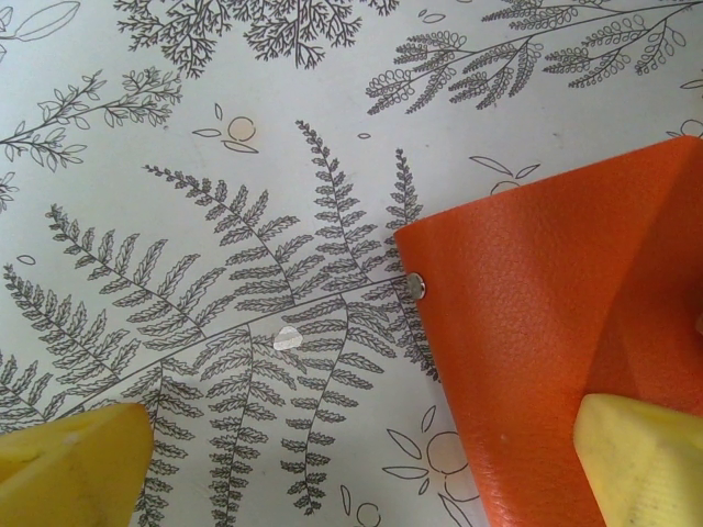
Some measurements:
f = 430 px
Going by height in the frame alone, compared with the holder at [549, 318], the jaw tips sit lower.
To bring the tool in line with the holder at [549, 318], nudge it right.
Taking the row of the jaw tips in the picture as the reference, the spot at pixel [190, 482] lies below it.
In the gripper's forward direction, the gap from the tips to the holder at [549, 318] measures 0.009 metres.
